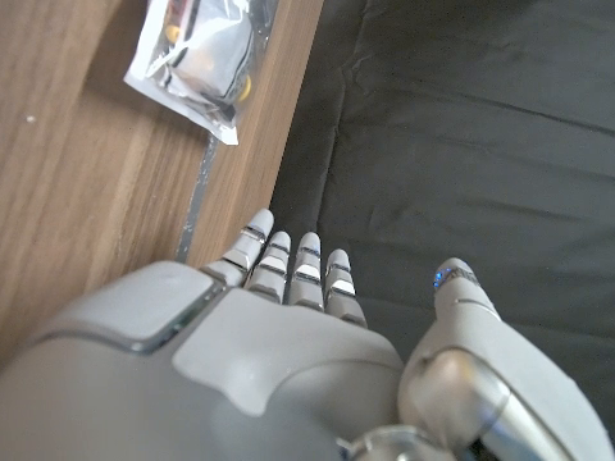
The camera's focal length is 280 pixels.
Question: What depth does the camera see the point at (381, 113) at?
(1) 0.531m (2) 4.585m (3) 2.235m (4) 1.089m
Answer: (1) 0.531m

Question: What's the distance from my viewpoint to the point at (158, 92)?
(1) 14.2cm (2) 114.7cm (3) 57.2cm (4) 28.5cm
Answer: (1) 14.2cm

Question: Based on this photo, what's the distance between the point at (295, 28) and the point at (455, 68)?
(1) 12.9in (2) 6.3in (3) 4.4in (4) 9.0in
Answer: (1) 12.9in

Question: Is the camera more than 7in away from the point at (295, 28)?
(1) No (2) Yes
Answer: (2) Yes

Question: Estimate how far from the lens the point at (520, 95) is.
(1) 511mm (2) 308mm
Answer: (1) 511mm

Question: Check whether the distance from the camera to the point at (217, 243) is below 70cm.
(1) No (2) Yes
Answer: (2) Yes

